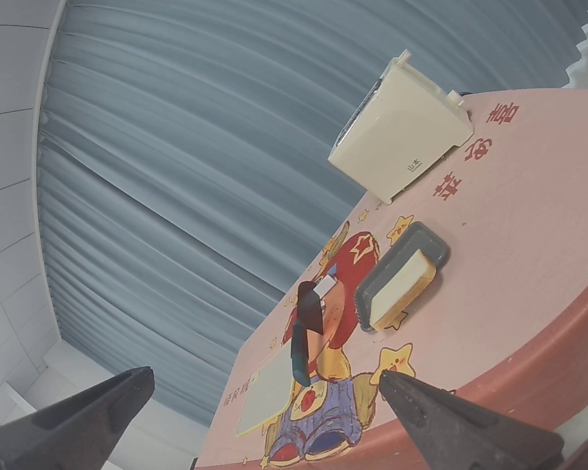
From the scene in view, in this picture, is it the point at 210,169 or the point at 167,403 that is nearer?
the point at 210,169

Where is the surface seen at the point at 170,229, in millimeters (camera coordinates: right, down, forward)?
(-738, -44, 1313)

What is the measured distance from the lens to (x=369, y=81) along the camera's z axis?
0.910 m

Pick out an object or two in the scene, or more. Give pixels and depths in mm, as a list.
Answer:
- bread (402, 283): 263 mm

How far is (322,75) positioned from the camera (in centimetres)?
91.9

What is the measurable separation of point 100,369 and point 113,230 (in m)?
2.696

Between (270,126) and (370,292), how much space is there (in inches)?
35.97

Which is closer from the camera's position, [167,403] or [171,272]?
[171,272]

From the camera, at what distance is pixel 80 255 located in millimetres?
1565

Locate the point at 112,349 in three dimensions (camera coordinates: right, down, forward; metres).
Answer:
(-2.136, 1.341, 2.135)

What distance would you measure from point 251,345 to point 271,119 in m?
0.950

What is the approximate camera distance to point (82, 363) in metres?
2.331

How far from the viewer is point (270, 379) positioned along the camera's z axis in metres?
0.488

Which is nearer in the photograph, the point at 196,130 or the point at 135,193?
the point at 196,130

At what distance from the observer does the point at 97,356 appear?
232.6 cm

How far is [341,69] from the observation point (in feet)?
2.955

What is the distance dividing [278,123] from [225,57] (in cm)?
39.1

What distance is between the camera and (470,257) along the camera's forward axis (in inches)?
8.77
